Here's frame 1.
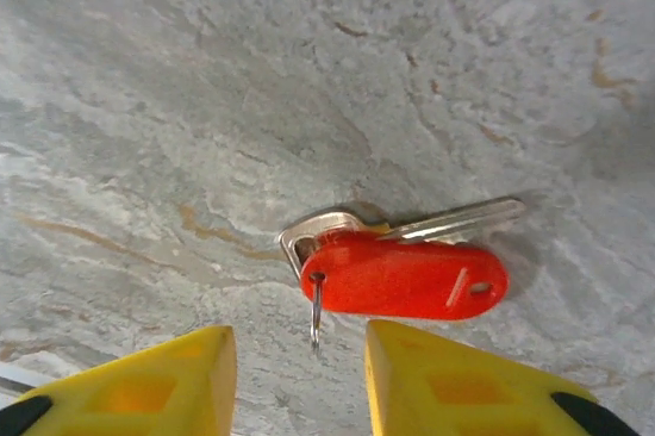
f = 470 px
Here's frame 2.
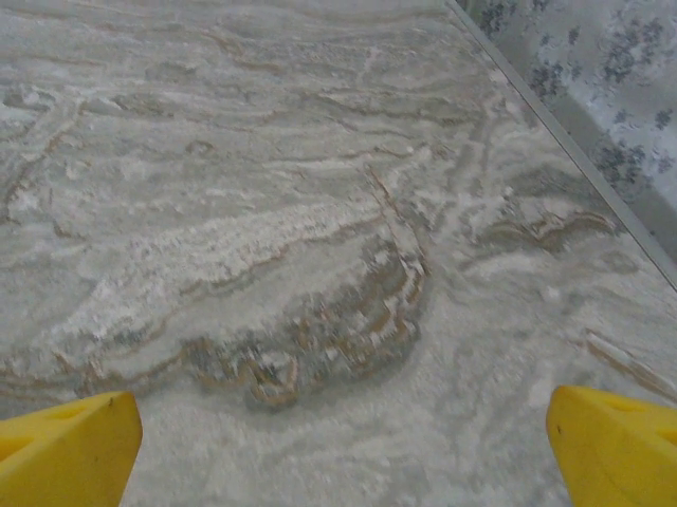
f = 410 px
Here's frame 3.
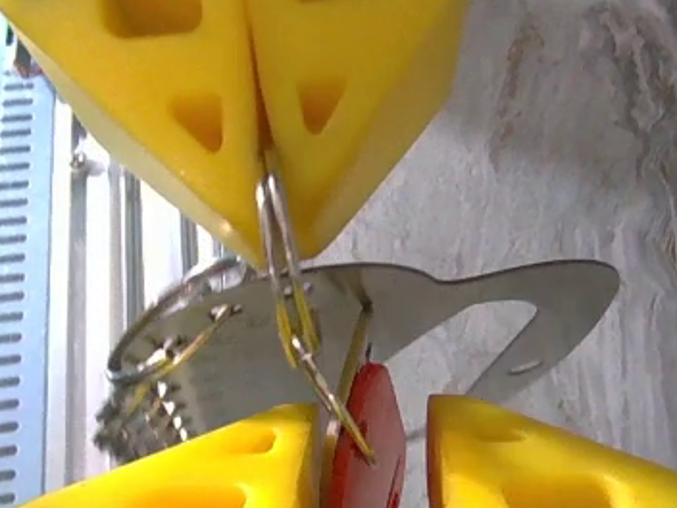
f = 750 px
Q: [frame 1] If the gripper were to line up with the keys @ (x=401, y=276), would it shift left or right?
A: Relative to the end effector, the keys @ (x=401, y=276) falls on the right.
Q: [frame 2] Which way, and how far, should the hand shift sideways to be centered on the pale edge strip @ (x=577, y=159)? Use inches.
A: The left/right gap between the gripper fingers and the pale edge strip @ (x=577, y=159) measures 6.2 inches to the right.
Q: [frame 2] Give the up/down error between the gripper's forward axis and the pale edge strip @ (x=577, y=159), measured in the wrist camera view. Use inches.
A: To bring the jaws onto the pale edge strip @ (x=577, y=159) vertically in the wrist view, the gripper should travel 0.5 inches up.
